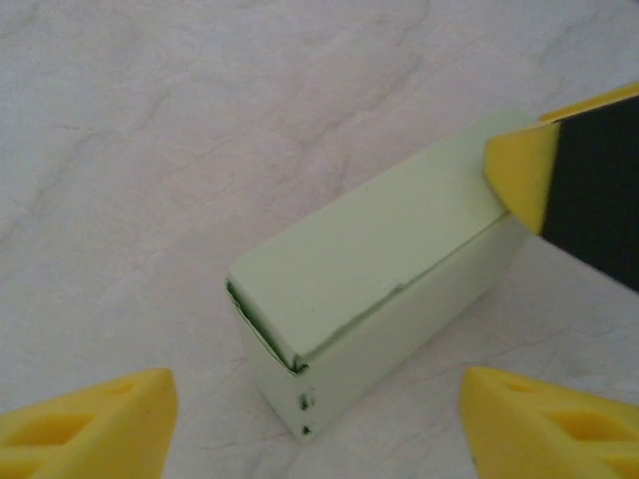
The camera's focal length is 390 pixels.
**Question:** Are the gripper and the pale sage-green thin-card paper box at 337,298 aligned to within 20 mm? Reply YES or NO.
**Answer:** YES

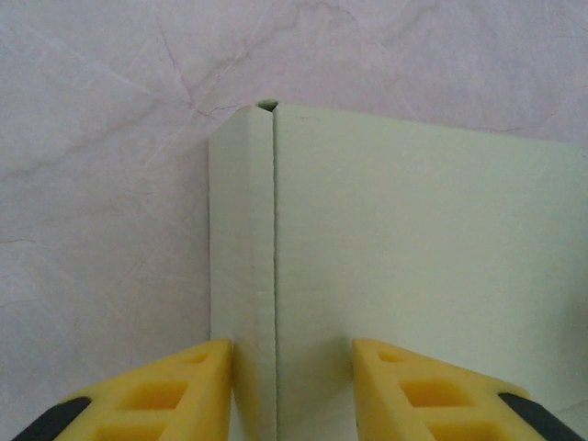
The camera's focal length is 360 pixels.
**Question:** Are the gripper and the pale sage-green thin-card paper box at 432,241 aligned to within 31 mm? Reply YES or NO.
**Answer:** NO

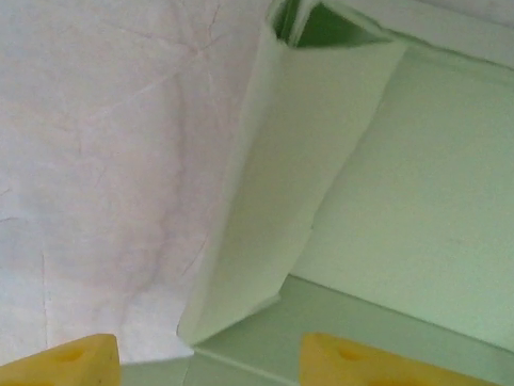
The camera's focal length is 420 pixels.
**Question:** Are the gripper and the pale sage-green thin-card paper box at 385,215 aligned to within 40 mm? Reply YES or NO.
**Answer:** NO

